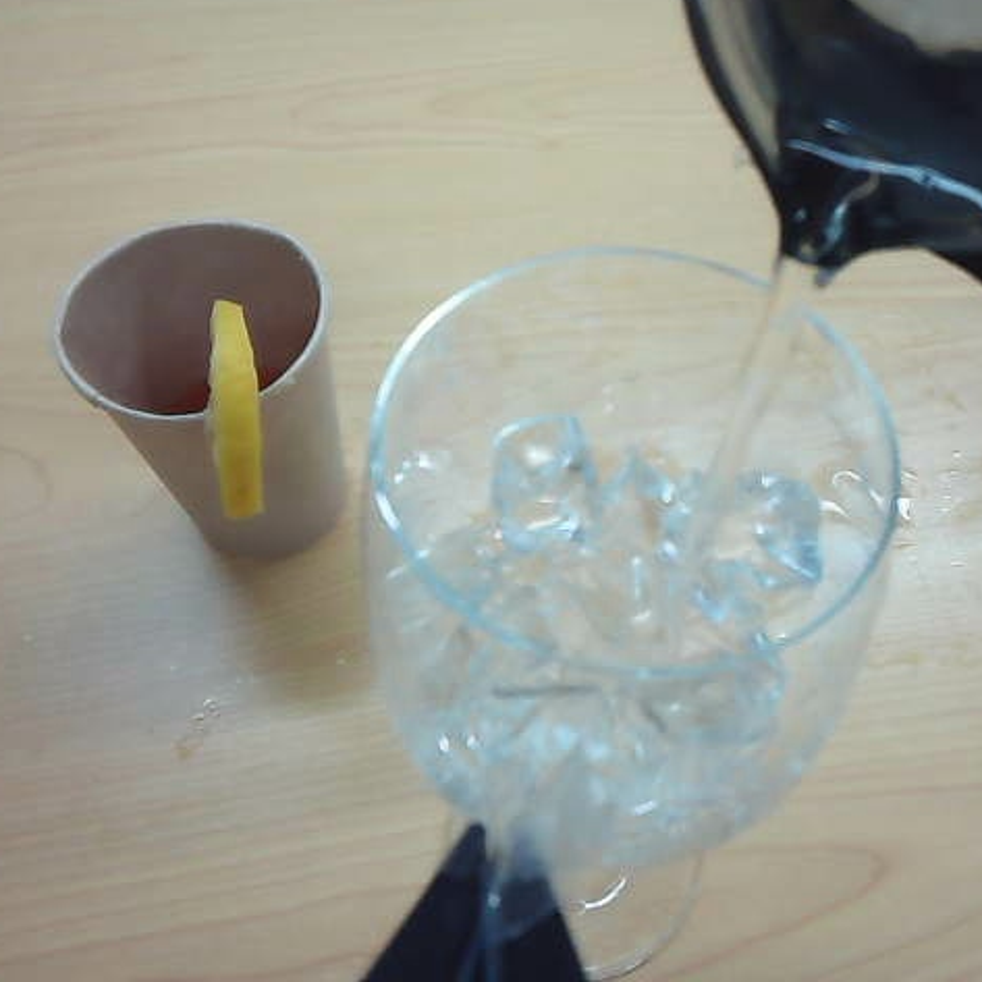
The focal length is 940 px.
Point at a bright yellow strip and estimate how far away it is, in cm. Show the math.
Location: (233, 385)
Opposite edges: (228, 301), (238, 517)
Apparent size = sqrt((238 - 228)**2 + (517 - 301)**2) = 216 px
True size ~ 5.3 cm
Depth = focal length * true size / apparent size = 940 * 5.3 / 216 = 23.1 cm
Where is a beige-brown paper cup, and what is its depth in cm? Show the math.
Location: (133, 322)
Opposite edges: (125, 243), (344, 497)
Apparent size = sqrt((344 - 125)**2 + (497 - 243)**2) = 335 px
True size ~ 10.3 cm
Depth = focal length * true size / apparent size = 940 * 10.3 / 335 = 28.9 cm
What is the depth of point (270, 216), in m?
0.421
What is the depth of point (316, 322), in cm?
29.0
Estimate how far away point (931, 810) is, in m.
0.288
